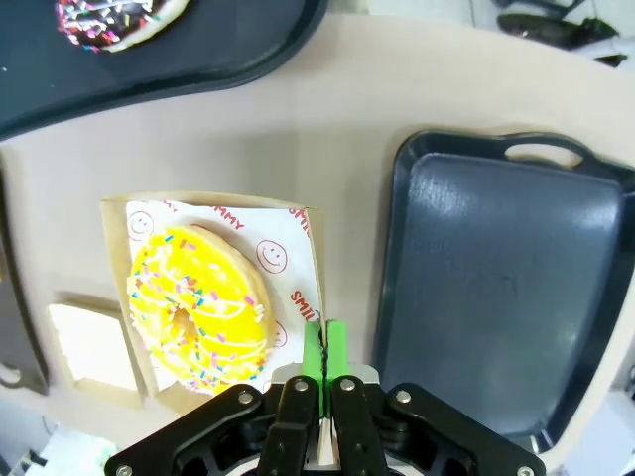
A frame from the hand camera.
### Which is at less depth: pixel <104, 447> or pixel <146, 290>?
pixel <146, 290>

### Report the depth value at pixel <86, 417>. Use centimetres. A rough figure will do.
46

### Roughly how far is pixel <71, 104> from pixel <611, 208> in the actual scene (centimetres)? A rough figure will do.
58

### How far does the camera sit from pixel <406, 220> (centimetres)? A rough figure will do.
31

